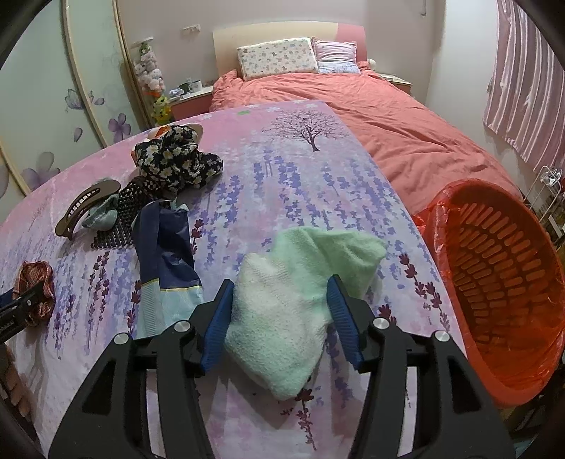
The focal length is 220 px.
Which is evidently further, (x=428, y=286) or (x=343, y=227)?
(x=343, y=227)

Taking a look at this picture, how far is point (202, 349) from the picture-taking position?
6.8 centimetres

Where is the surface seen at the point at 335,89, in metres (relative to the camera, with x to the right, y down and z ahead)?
(0.355, -0.933, 1.202)

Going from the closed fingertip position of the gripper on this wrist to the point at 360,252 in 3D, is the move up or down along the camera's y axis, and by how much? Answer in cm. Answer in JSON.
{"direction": "up", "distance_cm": 2.4}

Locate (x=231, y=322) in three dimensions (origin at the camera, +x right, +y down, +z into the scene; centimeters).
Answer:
(-2.5, 4.5, 9.8)

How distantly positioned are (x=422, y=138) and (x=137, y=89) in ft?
7.62

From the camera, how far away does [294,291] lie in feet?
0.36

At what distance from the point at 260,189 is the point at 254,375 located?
5.73 inches

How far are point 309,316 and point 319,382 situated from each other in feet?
0.12

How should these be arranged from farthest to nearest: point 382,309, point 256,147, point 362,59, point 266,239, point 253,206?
point 362,59, point 256,147, point 253,206, point 266,239, point 382,309

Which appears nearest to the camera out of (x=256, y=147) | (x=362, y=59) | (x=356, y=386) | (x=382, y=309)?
(x=356, y=386)

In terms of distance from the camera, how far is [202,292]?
128 mm

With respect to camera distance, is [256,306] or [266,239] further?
[266,239]

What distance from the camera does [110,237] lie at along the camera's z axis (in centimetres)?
16.1

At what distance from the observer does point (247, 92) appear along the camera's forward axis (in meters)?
1.21

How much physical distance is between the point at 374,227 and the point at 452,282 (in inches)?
3.07

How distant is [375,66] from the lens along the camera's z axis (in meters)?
1.71

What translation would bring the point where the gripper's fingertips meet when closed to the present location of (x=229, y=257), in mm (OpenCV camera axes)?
(-37, -17, 16)

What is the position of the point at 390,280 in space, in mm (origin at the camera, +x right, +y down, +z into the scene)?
(69, 33, 125)

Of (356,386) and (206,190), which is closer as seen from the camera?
(356,386)

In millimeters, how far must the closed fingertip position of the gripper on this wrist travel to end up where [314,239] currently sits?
36

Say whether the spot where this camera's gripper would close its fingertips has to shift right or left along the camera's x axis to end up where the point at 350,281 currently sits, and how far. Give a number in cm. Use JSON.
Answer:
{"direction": "right", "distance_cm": 3.7}

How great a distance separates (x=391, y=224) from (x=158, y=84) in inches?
85.51

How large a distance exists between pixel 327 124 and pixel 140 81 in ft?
6.81

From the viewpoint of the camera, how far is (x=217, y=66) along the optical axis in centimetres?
148.5

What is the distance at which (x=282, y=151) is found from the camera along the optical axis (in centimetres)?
22.4

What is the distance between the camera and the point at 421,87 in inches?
74.59
